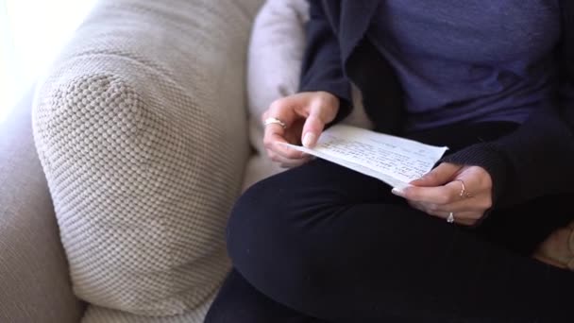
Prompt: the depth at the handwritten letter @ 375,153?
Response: Looks like 1068 mm.

